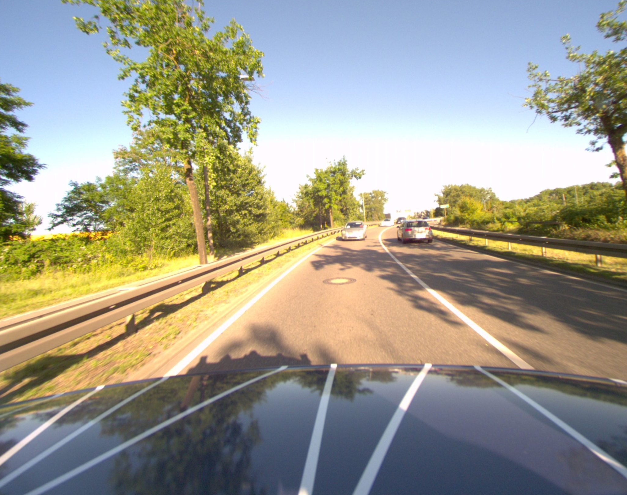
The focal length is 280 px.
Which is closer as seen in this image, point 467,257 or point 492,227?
point 467,257

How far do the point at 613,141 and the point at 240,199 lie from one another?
18.0m

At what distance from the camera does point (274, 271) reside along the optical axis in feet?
30.8

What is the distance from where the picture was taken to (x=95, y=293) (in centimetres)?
818

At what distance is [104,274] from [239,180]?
10.7m

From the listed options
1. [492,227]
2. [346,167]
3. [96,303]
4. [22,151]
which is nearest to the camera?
[96,303]

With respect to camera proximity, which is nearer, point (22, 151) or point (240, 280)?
point (240, 280)

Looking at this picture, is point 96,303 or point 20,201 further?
point 20,201

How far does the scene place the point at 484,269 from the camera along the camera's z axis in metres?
8.61

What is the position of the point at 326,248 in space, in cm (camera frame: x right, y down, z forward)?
(89, 2, 1666)

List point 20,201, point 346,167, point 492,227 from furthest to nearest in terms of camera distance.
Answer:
point 346,167, point 492,227, point 20,201

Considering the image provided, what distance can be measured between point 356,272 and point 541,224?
1232 cm

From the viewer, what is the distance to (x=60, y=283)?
1033 cm

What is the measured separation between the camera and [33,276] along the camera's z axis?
11571 millimetres

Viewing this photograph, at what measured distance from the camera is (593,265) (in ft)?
24.4

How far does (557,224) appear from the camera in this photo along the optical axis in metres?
13.0

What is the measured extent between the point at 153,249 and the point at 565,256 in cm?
1835

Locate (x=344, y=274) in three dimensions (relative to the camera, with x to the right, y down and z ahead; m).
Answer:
(1.01, 0.83, 8.73)

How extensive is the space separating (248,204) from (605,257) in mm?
18486

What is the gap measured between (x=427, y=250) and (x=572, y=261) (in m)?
6.41

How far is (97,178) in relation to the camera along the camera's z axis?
20399mm

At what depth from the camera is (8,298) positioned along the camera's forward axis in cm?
737

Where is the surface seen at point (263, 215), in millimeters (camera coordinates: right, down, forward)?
(-3828, -2593, 22485)
